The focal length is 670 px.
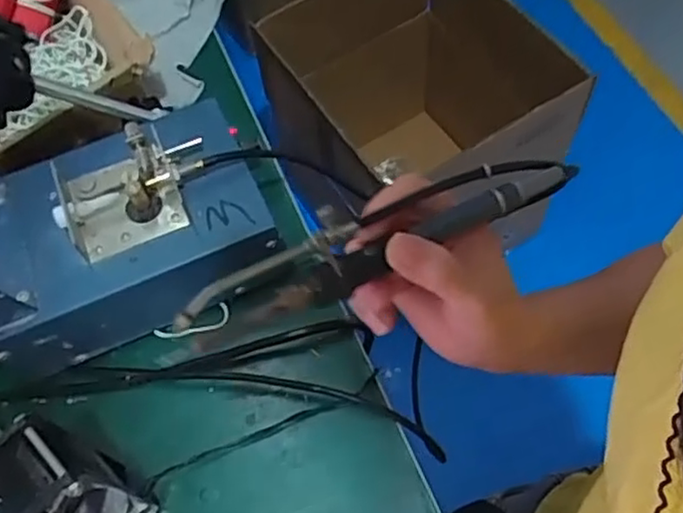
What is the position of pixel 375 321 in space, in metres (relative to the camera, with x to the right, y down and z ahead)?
(0.016, 0.031, 0.318)

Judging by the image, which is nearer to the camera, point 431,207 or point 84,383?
point 431,207

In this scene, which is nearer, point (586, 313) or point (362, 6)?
point (586, 313)

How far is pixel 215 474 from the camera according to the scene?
39.6cm

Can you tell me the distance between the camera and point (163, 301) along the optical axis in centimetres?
40.8

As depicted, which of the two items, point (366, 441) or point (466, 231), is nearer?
point (466, 231)

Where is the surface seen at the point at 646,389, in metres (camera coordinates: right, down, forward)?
(0.140, 0.061, 0.307)

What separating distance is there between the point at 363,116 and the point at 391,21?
0.249 meters

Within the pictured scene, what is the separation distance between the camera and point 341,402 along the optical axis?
16.10 inches

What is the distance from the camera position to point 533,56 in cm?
161.5

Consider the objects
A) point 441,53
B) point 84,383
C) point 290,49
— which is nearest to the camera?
point 84,383

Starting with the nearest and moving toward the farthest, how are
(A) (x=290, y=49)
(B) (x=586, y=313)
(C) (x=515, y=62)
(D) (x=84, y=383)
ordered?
(B) (x=586, y=313)
(D) (x=84, y=383)
(A) (x=290, y=49)
(C) (x=515, y=62)

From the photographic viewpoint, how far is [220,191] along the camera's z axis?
0.402 metres

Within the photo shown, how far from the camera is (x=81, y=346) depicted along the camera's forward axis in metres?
0.408

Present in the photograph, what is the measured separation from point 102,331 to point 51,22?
26.5 centimetres

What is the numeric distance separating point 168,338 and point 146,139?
0.127 m

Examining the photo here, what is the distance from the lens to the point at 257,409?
41.2cm

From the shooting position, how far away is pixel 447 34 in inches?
54.72

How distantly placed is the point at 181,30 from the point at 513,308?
0.389m

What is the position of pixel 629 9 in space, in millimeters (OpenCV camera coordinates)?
(576, -492, 1335)

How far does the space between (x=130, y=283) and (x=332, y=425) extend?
0.147 m

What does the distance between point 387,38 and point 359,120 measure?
0.222 m

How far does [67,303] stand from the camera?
37.7 cm
